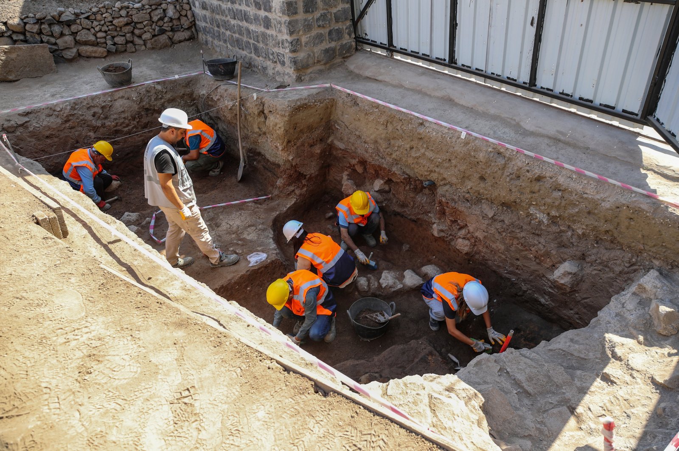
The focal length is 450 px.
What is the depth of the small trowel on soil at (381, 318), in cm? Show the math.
Endpoints: (365, 316), (399, 315)
Real size ≈ 37.8 cm
Size in the image = √((399 − 365)² + (316 − 315)²) = 34 px
Distance from the camera = focal length × real size / size in the image = 450 × 37.8 / 34 = 500.3 cm
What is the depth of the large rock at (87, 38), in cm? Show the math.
Endpoints: (75, 37), (96, 37)
Real size ≈ 38.0 cm
Size in the image = 96 − 75 = 21 px
Distance from the camera = focal length × real size / size in the image = 450 × 38.0 / 21 = 814.3 cm
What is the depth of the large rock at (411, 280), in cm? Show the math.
Endpoints: (402, 281), (423, 281)
Real size ≈ 25.5 cm
Size in the image = 423 − 402 = 21 px
Distance from the camera = focal length × real size / size in the image = 450 × 25.5 / 21 = 546.4 cm
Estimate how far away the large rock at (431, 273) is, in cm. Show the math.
Endpoints: (421, 275), (438, 267)
Real size ≈ 23.6 cm
Size in the image = √((438 − 421)² + (275 − 267)²) = 19 px
Distance from the camera = focal length × real size / size in the image = 450 × 23.6 / 19 = 558.9 cm
